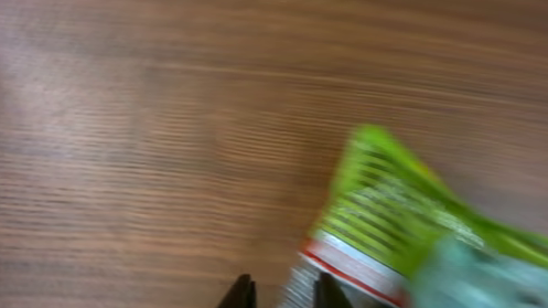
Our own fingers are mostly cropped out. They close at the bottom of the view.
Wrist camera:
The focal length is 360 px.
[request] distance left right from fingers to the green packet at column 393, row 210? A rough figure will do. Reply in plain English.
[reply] Estimate: 0.06 metres right.
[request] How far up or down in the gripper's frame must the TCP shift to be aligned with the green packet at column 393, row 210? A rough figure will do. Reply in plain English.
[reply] Go 0.03 metres down.
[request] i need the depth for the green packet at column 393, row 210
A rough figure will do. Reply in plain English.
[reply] It's about 0.19 metres away.
